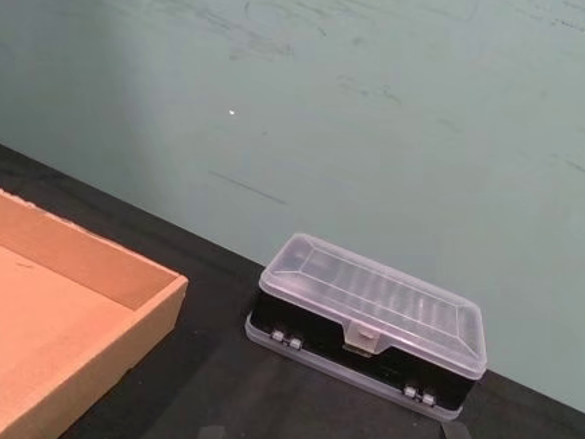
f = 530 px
Please compare the spot at pixel column 193, row 202 and the spot at pixel column 287, row 422 and say which is nearer to the camera. The spot at pixel column 287, row 422
Distance of the spot at pixel column 39, row 231 from the lens? Roughly is fine. 353 millimeters
What's the z-distance of the spot at pixel column 42, row 309 from the camera? Roughly is fine. 320 millimeters
Roughly how far is the spot at pixel column 74, row 38 from the spot at pixel column 39, row 231 in the actual scene? Roughly is fine. 518 millimeters
What distance is the spot at pixel column 141, row 34 from the camera at? Roughly is fine. 735 millimeters
What's the distance to the spot at pixel column 150, row 200 from the camera position? Roughly is fine. 811 millimeters
How far apart, point to point, are the spot at pixel column 150, row 200 and the spot at pixel column 287, row 422? Roughly is fine. 573 millimeters
